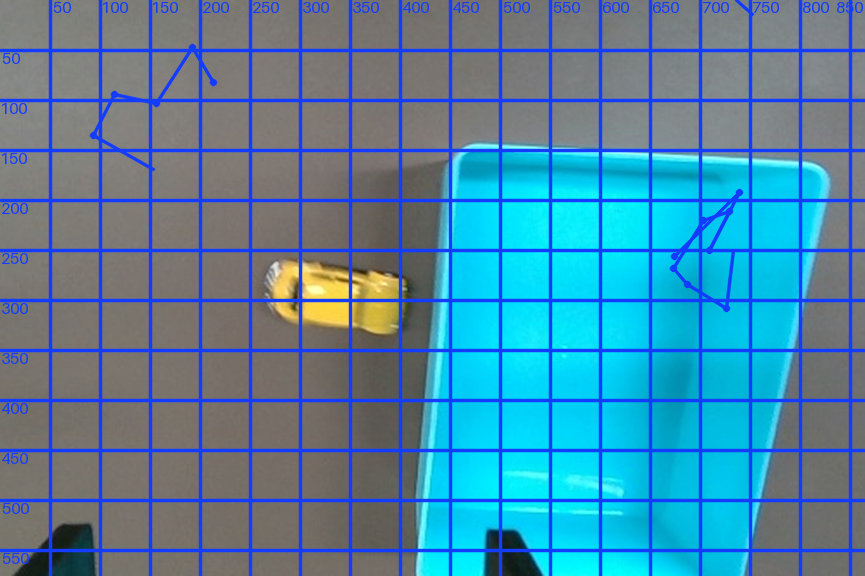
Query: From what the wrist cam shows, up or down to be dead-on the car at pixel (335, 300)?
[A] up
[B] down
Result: A
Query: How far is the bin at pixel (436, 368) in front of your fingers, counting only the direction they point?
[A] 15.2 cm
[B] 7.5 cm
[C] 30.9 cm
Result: C
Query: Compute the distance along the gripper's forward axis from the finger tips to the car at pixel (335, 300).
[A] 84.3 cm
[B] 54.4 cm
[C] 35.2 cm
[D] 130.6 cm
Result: C
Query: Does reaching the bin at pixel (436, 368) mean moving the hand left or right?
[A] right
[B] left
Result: A
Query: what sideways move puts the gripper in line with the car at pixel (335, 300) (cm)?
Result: 1.2 cm right
